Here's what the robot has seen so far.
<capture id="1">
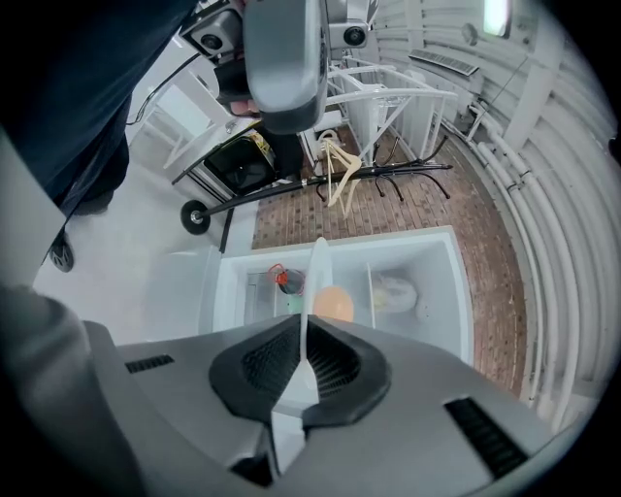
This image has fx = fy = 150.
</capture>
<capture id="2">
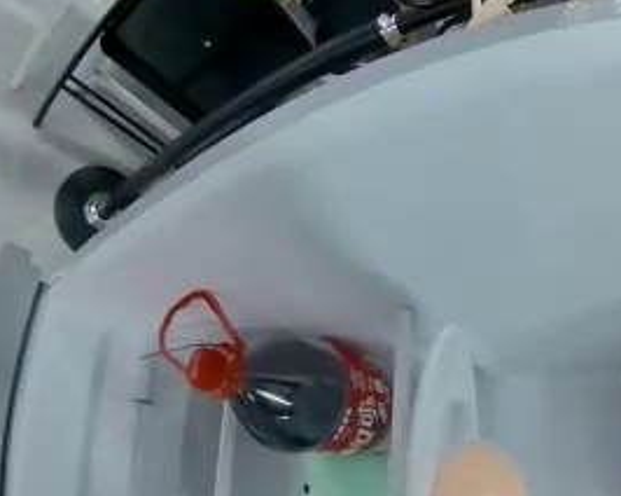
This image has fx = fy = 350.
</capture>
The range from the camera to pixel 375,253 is nineteen centimetres.
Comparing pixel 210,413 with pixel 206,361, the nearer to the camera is pixel 206,361.
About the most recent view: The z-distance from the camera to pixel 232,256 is twenty-two centimetres.
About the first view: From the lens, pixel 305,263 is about fifty-four centimetres away.
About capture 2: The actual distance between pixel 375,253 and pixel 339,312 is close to nine centimetres.
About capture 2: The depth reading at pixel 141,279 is twenty-six centimetres.
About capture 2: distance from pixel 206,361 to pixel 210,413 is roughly nine centimetres
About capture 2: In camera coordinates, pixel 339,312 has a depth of twenty-six centimetres.
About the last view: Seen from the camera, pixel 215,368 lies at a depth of twenty-four centimetres.
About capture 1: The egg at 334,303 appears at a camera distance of fourteen centimetres.
